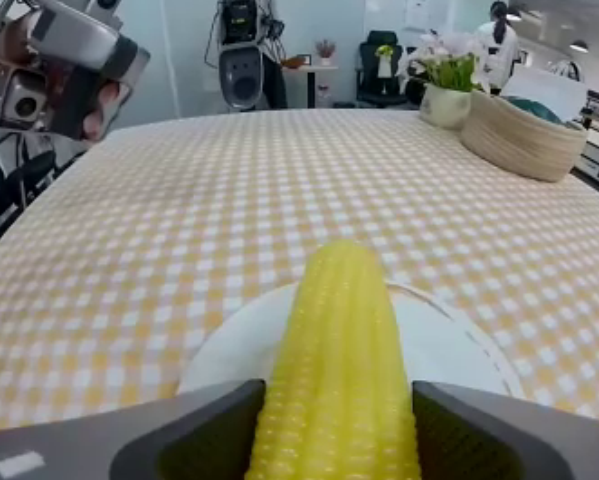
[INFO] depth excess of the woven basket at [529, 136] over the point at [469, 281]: 104 mm
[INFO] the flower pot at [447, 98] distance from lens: 449 mm
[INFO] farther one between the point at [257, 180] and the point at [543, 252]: the point at [257, 180]
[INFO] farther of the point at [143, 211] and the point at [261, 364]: the point at [143, 211]
